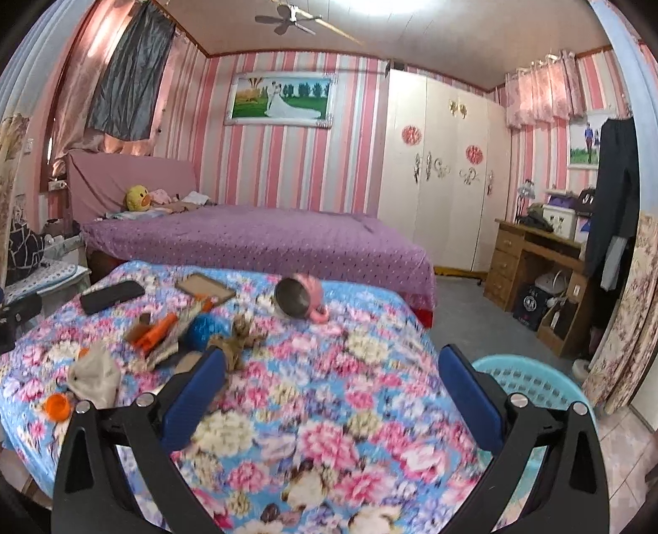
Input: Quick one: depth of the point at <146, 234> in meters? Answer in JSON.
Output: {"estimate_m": 1.10}
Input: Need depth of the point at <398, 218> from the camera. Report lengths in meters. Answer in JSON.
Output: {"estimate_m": 2.45}
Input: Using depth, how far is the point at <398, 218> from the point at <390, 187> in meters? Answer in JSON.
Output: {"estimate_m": 0.32}
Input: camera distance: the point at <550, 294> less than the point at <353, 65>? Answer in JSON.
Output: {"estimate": true}
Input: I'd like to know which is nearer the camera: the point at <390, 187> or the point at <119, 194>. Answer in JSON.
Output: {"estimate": "point at <119, 194>"}
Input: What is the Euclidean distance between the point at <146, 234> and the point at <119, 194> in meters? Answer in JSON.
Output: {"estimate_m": 0.90}
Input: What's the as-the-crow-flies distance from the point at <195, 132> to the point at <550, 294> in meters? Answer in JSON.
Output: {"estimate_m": 4.08}
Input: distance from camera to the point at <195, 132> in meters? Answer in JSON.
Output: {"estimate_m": 2.66}
